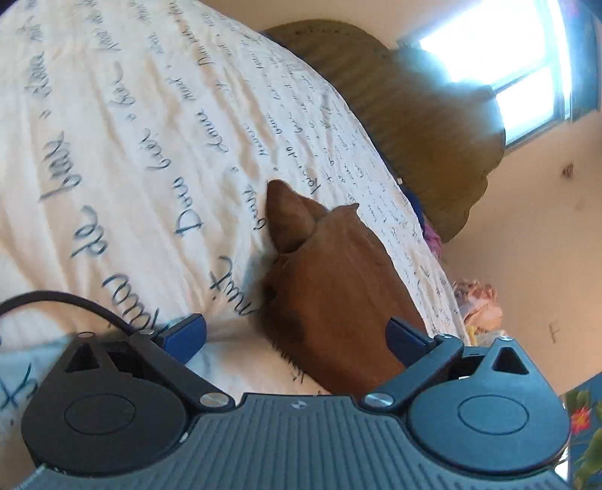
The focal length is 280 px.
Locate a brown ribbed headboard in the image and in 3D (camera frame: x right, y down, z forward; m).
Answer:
[406,113], at (0.527, -0.669, 1.142)

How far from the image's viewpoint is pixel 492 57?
90.1cm

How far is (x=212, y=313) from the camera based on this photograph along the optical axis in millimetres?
145

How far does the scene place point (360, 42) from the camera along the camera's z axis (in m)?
0.846

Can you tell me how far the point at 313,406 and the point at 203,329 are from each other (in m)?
0.085

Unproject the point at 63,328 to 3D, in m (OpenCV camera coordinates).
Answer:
(-0.091, 0.029, 0.079)

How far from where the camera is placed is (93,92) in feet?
0.399

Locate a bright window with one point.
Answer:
(500,71)

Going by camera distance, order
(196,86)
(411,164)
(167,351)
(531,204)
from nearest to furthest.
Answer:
(167,351) → (196,86) → (411,164) → (531,204)

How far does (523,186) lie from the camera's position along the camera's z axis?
5.693 ft

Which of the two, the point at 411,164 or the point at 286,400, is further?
the point at 411,164

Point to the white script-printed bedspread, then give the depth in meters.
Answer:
(113, 132), 0.130 meters

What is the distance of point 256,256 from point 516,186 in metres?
2.448

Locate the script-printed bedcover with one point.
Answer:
(132, 124)

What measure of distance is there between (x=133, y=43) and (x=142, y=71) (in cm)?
4.2

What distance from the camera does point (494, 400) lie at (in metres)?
0.049

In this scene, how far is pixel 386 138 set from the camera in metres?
1.268

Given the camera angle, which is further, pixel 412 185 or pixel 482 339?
pixel 412 185

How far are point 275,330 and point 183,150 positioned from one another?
13.7cm

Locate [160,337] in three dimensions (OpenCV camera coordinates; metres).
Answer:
(-0.051, 0.031, 0.094)

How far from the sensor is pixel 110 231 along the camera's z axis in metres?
0.112
